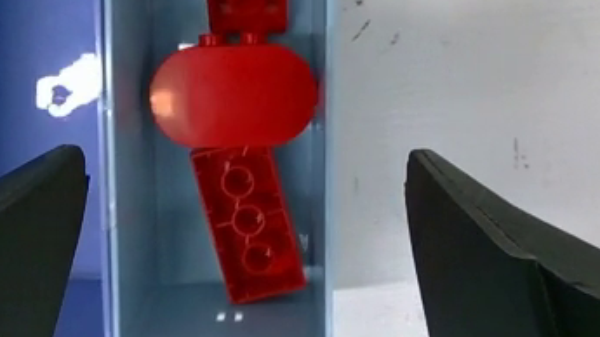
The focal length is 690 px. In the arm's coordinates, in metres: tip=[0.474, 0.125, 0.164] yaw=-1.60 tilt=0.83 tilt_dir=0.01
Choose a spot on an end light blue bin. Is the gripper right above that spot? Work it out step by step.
End light blue bin: at (178, 329)
Where the gripper would land: (267, 117)
Gap right in the image ≈ -0.034 m
Gap up in the image ≈ -0.080 m
Image right, in the arm's axes = (cos(yaw), sin(yaw)) = (cos(-1.60), sin(-1.60)) = (-0.029, -1.000)
Image up, in the arm's axes = (-sin(yaw), cos(yaw)) = (1.000, -0.029)
Move = gap right · image right + gap up · image up = -0.034 · (-0.029, -1.000) + (-0.080) · (1.000, -0.029) = (-0.079, 0.036) m
Goal = tip + move = (0.474, 0.125) + (-0.079, 0.036) = (0.395, 0.161) m
Length of the move = √((-0.079)² + 0.036²) = 0.087 m
Lined up (within 0.02 m)? 0.087 ≥ 0.02, so no
